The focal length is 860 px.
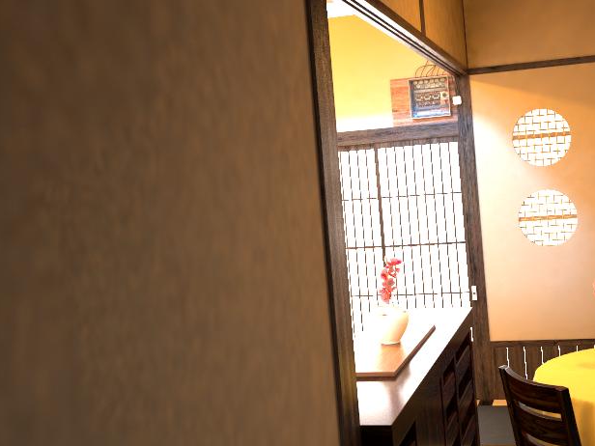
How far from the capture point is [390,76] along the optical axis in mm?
6486

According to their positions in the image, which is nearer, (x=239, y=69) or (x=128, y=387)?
(x=128, y=387)

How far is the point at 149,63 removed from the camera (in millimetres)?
1604

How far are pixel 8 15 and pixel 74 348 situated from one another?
501 millimetres

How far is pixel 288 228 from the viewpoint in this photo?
90.2 inches

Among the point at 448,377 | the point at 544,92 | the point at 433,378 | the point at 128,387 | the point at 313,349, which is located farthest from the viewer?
the point at 544,92

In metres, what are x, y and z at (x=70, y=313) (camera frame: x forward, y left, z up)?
(1.33, 0.34, -0.14)

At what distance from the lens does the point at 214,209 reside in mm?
1849

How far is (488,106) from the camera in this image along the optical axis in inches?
247

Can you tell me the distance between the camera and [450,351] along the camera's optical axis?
3987mm

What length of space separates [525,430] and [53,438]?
2450 millimetres

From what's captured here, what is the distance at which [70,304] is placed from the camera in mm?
1332

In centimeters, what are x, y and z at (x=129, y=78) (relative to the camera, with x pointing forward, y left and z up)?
(153, 30, 26)

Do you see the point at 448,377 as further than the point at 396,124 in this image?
No

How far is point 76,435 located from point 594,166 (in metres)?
5.39

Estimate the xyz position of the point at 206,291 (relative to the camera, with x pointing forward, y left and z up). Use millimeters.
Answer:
(1788, 187, -139)

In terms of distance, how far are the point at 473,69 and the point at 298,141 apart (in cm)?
417

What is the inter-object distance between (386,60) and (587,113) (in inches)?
61.0

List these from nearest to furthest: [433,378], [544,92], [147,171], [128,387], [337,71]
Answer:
[128,387] → [147,171] → [433,378] → [544,92] → [337,71]

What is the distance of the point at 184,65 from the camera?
5.73ft

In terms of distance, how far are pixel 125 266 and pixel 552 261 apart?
5.20 metres

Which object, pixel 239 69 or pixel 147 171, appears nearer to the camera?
pixel 147 171

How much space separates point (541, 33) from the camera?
6107mm
